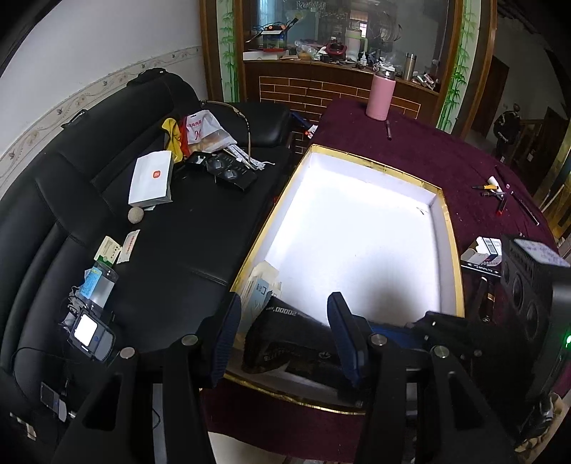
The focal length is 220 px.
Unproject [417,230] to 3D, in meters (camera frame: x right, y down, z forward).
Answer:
(0.197, -0.015, 0.282)

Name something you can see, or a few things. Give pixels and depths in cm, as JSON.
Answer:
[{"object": "black power bank", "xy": [285, 338], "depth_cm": 14.9}, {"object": "maroon cloth", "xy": [446, 156], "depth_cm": 46.2}, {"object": "pale small carton", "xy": [261, 286], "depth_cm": 19.6}, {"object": "black sofa", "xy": [160, 250], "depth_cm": 65.2}, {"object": "gold-rimmed box", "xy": [447, 228], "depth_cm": 24.1}]

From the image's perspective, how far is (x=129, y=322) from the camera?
492mm

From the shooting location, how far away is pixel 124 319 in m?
0.49

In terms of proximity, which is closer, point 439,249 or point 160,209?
point 439,249

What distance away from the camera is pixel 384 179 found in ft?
1.04

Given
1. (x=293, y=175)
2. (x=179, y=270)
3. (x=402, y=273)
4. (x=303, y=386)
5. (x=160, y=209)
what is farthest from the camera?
(x=160, y=209)

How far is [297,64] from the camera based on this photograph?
3.083 ft

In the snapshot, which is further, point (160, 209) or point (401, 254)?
point (160, 209)

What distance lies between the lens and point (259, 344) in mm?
152

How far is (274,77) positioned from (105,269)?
1294 millimetres

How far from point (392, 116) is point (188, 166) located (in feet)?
2.88

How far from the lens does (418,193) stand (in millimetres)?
309

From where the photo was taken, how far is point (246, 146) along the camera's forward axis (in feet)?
3.29

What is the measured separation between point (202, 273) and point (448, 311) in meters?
0.60

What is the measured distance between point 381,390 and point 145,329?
643 mm

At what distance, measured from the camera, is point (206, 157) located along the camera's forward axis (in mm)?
937

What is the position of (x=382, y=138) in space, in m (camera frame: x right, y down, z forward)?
(0.243, -0.253, 0.467)
